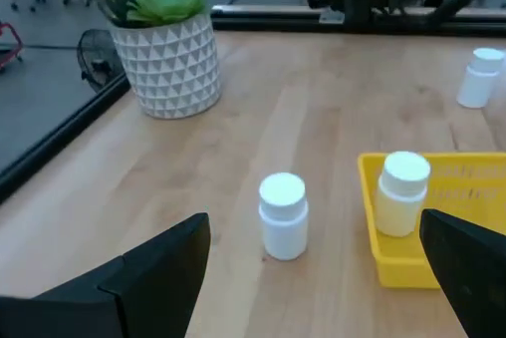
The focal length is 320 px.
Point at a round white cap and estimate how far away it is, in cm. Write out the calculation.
Pixel: (405, 168)
Edges: (384, 168), (427, 179)
Apparent size = √((427 − 384)² + (179 − 168)²) = 44 px
Physical size ≈ 3.3 cm
Depth = focal length × physical size / apparent size = 320 × 3.3 / 44 = 24.0 cm
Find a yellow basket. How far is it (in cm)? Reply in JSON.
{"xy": [494, 187], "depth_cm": 29.2}
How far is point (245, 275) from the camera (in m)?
0.266
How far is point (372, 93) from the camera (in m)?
0.472
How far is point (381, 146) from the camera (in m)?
0.380
